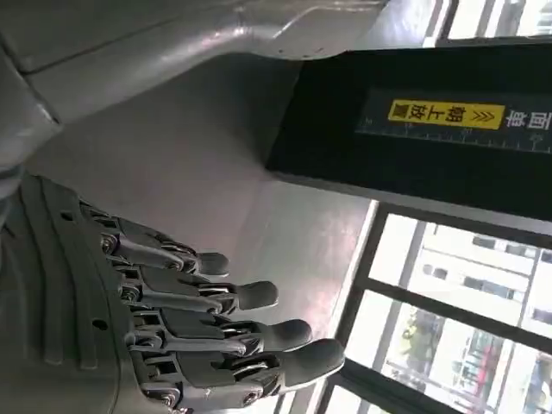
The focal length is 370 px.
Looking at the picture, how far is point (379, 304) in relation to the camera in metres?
2.374

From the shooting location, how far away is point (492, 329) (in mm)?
2091

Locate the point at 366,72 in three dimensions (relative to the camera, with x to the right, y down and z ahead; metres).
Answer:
(0.092, -0.138, 0.383)

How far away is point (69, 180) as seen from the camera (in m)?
0.236

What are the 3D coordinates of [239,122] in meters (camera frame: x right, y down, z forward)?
(-0.036, -0.082, 0.362)

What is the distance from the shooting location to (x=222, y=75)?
1.082 feet

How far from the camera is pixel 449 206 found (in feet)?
1.022

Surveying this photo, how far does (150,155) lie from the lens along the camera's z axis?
11.20 inches

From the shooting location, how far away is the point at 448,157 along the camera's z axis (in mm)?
316

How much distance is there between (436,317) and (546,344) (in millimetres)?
535

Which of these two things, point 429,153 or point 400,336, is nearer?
point 429,153

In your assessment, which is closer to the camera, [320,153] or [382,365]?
[320,153]

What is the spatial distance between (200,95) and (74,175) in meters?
0.126

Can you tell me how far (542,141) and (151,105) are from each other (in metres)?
0.295

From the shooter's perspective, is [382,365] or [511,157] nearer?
[511,157]

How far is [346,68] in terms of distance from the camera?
397 mm

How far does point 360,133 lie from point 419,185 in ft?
0.263

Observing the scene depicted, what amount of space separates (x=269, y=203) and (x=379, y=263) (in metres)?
2.203

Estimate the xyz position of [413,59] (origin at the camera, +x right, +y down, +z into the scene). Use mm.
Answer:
(132, -141, 361)

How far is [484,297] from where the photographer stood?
2204 millimetres

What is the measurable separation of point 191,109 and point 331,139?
145 mm
